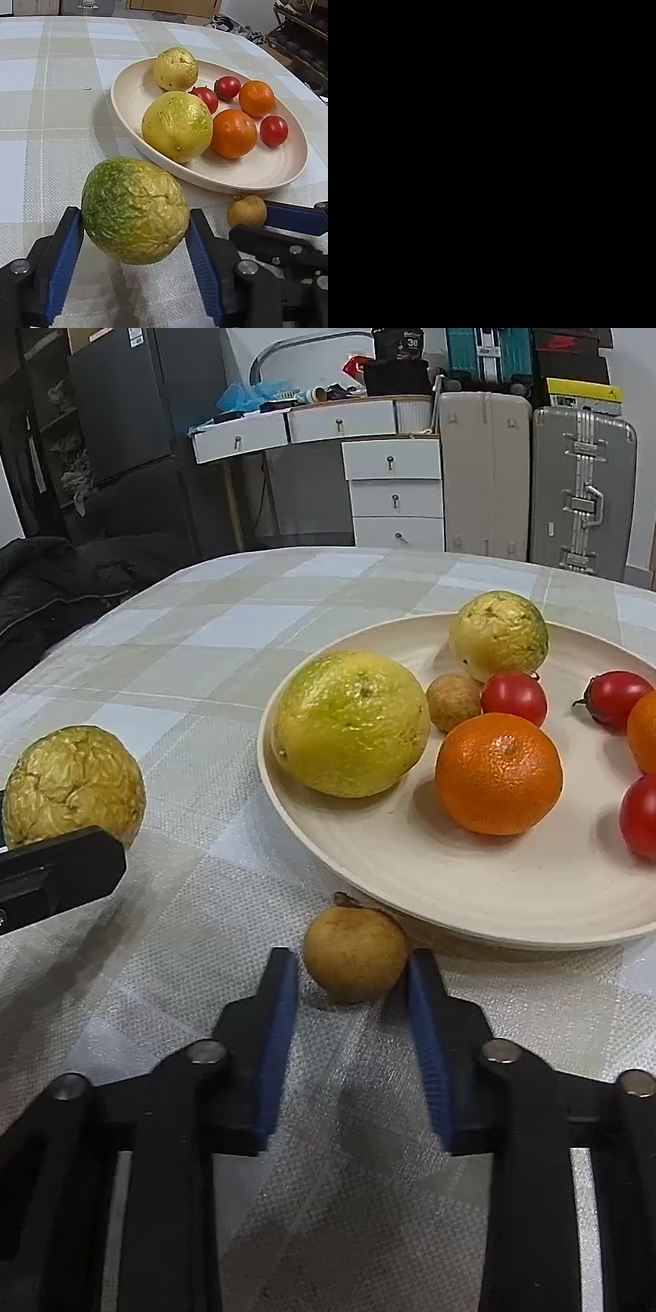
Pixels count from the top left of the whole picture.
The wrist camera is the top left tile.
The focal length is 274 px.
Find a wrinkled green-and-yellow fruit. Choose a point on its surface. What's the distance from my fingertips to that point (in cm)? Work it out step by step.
Where the fingertips would meet: at (133, 214), depth ≈ 13.1 cm
Wrinkled green-and-yellow fruit: at (135, 210), depth ≈ 10.0 cm
Forward = object depth - fingertip depth = 10.0 - 13.1 = -3.1 cm
Right of the fingertips ≈ 0.1 cm
Down from the fingertips ≈ -1.0 cm
Straight-line distance = sqrt(forward^2 + right^2 + down^2) = sqrt((-3.1)^2 + 0.1^2 + (-1.0)^2) = 3.3 cm
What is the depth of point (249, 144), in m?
0.21
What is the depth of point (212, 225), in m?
0.18
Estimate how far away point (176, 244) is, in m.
0.11
